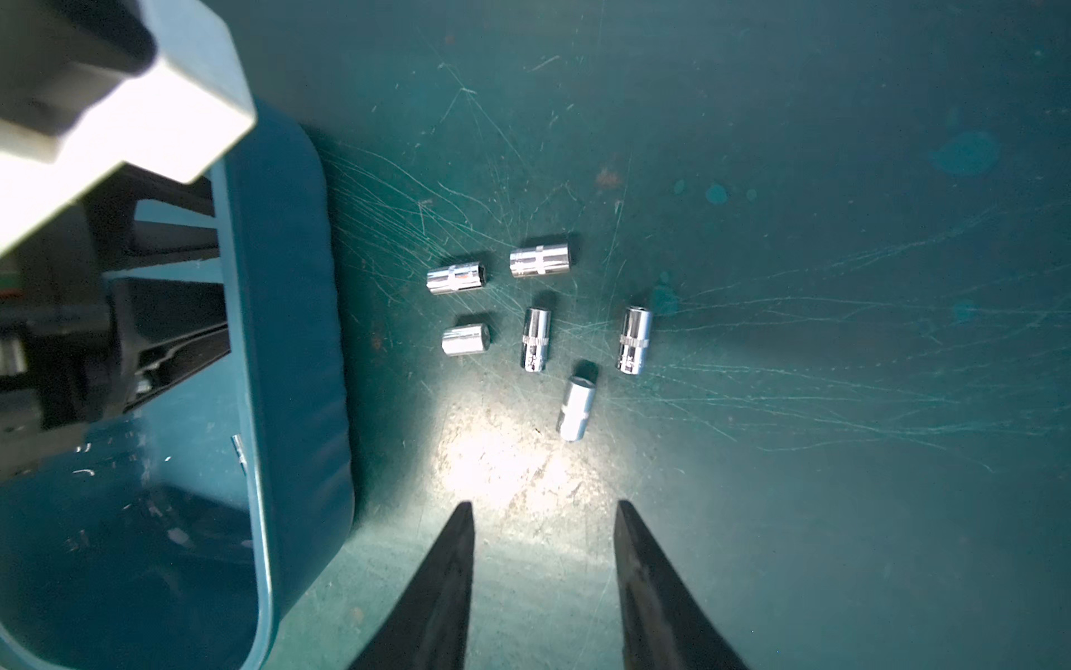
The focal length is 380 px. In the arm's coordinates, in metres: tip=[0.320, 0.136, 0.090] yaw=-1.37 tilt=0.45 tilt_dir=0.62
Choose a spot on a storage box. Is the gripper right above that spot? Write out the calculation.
Storage box: pixel (289, 349)
Where the gripper would land: (567, 436)
Offset right in the picture ≈ -0.107 m
Offset up in the picture ≈ 0.038 m
Picture right, in the arm's axes = (cos(yaw), sin(yaw)) = (cos(-1.37), sin(-1.37)) = (0.199, -0.980)
Picture up, in the arm's axes = (-sin(yaw), cos(yaw)) = (0.980, 0.199)
Move = offset right × picture right + offset up × picture up = -0.107 × (0.199, -0.980) + 0.038 × (0.980, 0.199) = (0.016, 0.112) m
Target = tip + move = (0.320, 0.136) + (0.016, 0.112) = (0.336, 0.248) m
Distance to move = √(0.016² + 0.112²) = 0.113 m
Lined up (within 0.02 m)? 0.113 ≥ 0.02, so no
